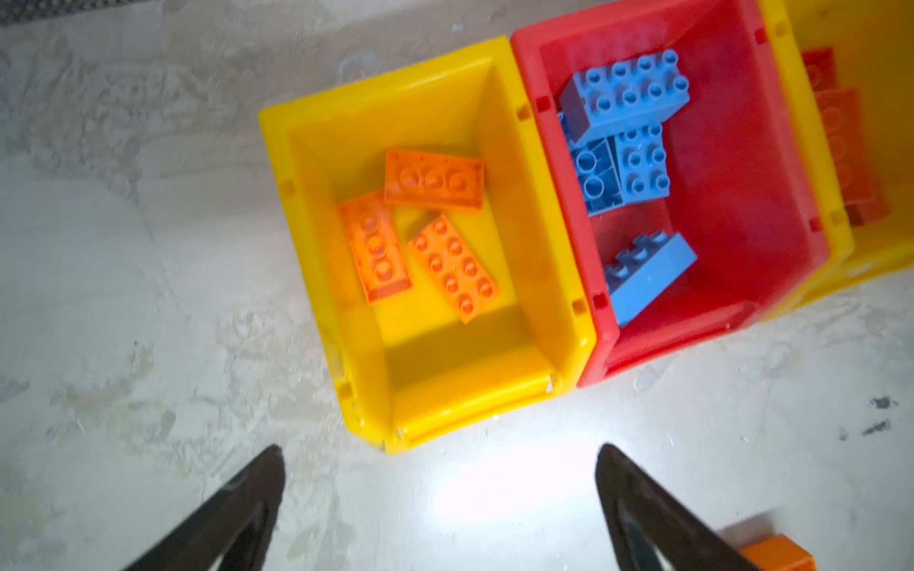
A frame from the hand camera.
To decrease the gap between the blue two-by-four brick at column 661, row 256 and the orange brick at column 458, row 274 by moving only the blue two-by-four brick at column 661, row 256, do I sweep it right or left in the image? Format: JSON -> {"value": "left"}
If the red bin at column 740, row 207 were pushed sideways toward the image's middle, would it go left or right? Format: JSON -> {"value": "left"}
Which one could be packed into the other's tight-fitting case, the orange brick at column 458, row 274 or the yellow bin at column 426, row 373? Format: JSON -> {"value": "the orange brick"}
